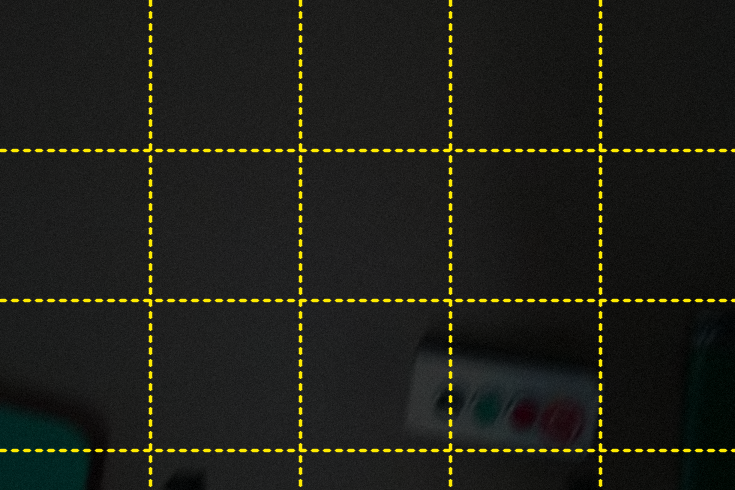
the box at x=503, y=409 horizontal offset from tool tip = Right by 7.4 cm.
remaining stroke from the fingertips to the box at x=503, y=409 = 37.6 cm.
